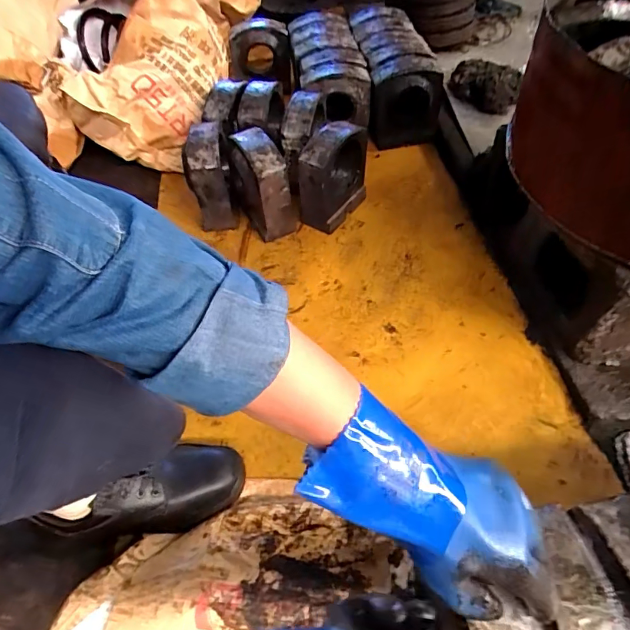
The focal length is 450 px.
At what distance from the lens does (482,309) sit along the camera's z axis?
770 millimetres

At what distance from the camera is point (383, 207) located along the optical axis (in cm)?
96.8

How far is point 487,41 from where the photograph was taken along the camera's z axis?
1.294 m

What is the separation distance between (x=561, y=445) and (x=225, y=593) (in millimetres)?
478

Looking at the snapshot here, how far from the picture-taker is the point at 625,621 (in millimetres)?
378

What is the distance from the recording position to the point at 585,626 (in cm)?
37.6

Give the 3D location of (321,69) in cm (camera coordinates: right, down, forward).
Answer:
(1.6, -60.8, 108.8)

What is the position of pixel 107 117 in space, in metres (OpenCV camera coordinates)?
(-0.469, -0.447, 1.007)

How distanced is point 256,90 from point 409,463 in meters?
0.962

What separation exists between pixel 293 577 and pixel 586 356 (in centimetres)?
50.8

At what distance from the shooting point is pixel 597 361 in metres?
0.662

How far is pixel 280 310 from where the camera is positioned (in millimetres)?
293

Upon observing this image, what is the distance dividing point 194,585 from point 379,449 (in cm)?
35.2

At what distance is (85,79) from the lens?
3.252 ft

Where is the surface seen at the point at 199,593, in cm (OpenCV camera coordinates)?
(-13.1, 31.4, 52.6)

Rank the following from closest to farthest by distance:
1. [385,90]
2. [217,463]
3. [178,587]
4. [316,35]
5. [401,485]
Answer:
[401,485], [178,587], [217,463], [385,90], [316,35]

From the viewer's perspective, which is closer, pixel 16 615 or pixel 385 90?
pixel 16 615

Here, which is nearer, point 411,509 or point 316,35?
point 411,509

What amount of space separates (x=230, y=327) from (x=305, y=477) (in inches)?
4.80

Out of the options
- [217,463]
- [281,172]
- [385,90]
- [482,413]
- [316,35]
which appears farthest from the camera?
[316,35]

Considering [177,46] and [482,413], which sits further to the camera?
[177,46]

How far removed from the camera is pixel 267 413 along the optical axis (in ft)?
1.033

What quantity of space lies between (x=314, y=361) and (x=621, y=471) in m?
0.533
